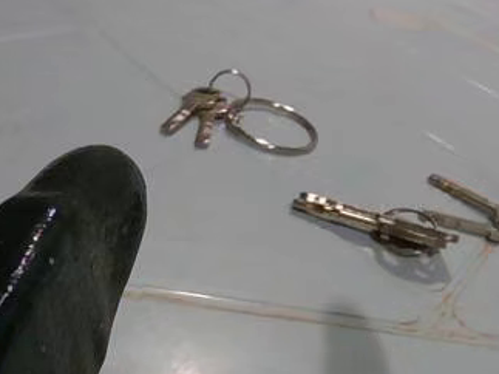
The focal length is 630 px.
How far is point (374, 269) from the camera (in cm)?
20.8
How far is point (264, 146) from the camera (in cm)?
26.0
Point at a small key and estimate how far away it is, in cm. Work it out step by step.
Pixel: (394, 231)
Edge pixels: (293, 200), (444, 245)
Span in the image = sqrt((444 - 293)^2 + (245 - 200)^2) = 158 px
Real span: about 5.6 cm
Depth = focal length * real span / span in the image = 630 * 5.6 / 158 = 22.3 cm
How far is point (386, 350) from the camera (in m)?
0.177
